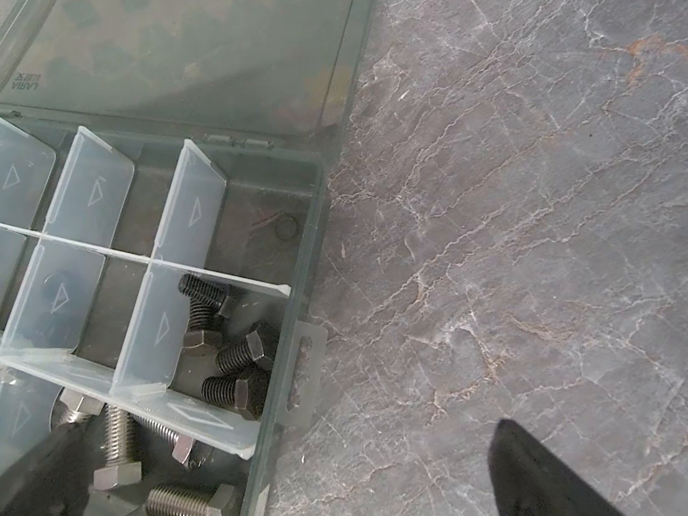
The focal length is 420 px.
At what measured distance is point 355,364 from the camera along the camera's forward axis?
0.770 ft

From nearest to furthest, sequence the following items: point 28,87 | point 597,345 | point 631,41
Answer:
point 597,345 → point 631,41 → point 28,87

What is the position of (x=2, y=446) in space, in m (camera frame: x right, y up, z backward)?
(-0.182, -0.094, -0.210)

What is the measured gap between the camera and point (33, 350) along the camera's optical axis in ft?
0.716

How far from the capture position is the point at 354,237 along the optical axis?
9.78 inches

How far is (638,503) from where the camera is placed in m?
0.210

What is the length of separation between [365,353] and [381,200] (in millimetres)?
83

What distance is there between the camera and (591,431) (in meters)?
0.217

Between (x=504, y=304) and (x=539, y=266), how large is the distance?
0.084ft

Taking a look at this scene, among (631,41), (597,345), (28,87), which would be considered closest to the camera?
(597,345)

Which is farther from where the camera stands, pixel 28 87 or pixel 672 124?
pixel 28 87

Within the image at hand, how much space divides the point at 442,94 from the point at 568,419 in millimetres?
175

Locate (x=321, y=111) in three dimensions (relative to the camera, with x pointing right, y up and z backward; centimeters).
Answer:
(-1.5, 8.3, -24.5)

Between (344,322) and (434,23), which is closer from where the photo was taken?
(344,322)

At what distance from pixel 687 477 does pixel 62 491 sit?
0.242 metres

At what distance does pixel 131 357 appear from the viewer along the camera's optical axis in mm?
196

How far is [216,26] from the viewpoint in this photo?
0.291m

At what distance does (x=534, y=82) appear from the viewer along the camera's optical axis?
25.3 cm

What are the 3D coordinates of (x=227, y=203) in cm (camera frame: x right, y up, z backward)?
(-7.6, 3.3, -25.9)

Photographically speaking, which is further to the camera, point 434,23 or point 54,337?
point 434,23

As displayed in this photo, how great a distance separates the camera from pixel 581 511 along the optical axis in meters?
0.079

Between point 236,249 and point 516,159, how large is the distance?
0.557 feet

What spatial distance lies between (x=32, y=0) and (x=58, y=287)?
0.259 metres
